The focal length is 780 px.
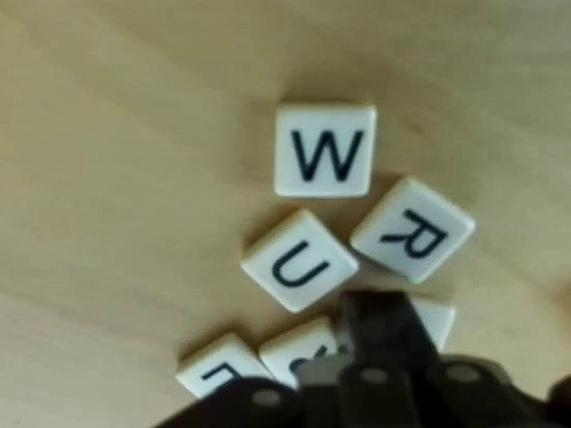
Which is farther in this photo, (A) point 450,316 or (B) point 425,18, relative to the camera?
(A) point 450,316

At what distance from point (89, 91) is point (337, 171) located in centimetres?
5.0

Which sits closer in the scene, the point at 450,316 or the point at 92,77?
the point at 92,77

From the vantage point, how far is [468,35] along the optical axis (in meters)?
0.143

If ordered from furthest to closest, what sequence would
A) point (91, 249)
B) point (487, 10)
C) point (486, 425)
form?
point (91, 249) → point (487, 10) → point (486, 425)

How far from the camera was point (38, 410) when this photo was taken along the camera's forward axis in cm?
18.9

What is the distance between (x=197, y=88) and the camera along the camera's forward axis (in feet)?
0.479

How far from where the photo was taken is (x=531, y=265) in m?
0.170

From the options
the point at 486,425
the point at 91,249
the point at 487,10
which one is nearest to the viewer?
the point at 486,425

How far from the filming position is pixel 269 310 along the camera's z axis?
17.4 centimetres

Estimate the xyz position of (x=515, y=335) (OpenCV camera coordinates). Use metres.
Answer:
(0.053, 0.028, 0.181)

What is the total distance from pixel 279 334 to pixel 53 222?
57 mm

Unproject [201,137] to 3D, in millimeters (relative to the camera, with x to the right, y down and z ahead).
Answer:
(-17, -15, 151)

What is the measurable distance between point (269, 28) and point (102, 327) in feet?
0.259

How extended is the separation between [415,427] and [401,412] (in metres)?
0.012

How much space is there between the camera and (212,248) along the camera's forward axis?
16.5cm

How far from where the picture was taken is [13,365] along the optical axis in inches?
7.12

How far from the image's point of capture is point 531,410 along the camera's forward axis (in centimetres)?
12.0

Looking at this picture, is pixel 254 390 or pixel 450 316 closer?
pixel 254 390

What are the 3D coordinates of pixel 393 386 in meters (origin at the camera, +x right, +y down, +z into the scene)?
(0.017, 0.028, 0.124)

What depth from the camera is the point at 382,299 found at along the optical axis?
0.530ft

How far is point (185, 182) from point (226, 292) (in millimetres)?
29

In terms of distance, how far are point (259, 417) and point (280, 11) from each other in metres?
0.071
